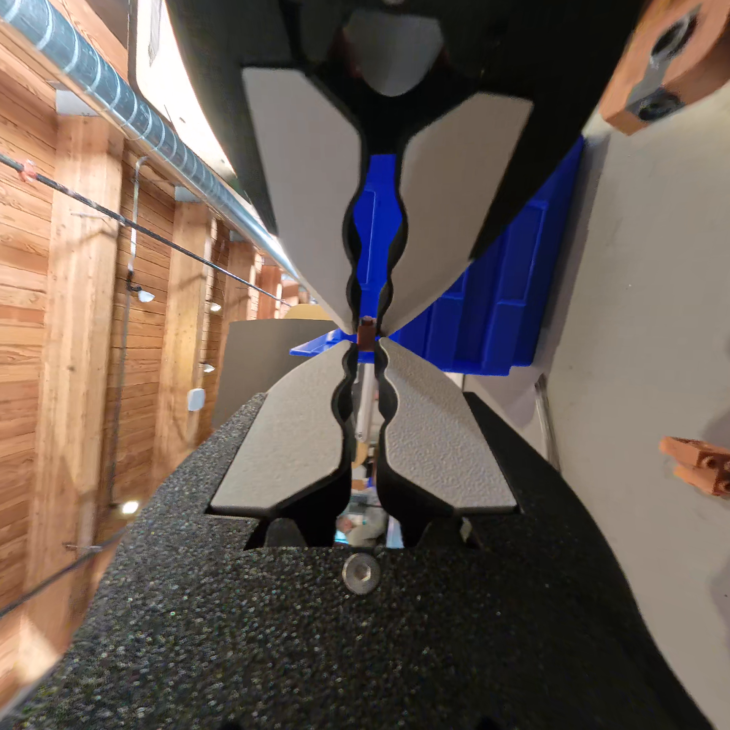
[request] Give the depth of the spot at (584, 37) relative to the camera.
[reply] 6.0 centimetres
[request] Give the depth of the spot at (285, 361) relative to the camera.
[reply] 69.0 centimetres
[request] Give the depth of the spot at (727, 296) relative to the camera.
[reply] 12.7 centimetres
